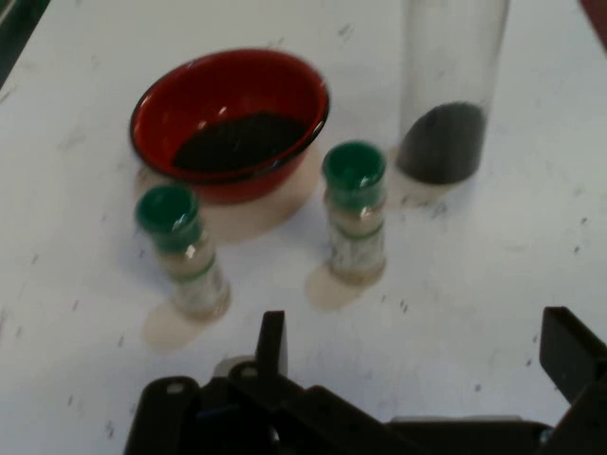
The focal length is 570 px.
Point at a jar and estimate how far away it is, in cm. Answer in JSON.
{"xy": [167, 215], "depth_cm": 31.3}
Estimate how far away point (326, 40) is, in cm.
58.5
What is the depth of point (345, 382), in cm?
34.7
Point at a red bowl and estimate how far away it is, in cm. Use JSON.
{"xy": [230, 84], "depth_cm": 50.7}
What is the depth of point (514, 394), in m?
0.330
